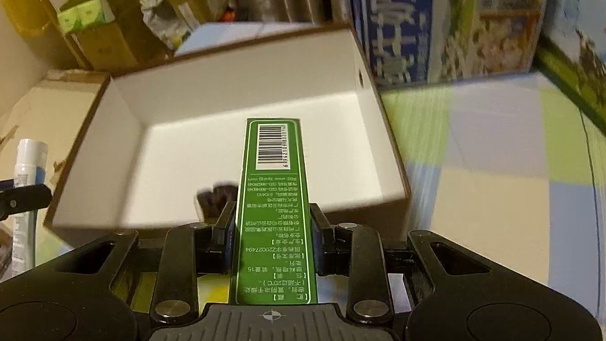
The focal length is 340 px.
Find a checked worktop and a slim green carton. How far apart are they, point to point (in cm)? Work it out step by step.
Checked worktop: pixel (498, 160), depth: about 34.3 cm
Slim green carton: pixel (272, 202), depth: about 12.4 cm
Gap in the image plane: about 27.5 cm
Depth gap = 34.3 - 12.4 = 21.9 cm
Total distance = sqrt(gap in the image plane^2 + depth gap^2) = sqrt(27.5^2 + 21.9^2) = 35.2 cm
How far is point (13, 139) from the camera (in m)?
1.153
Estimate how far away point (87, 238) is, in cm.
27.8
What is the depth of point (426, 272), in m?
0.067
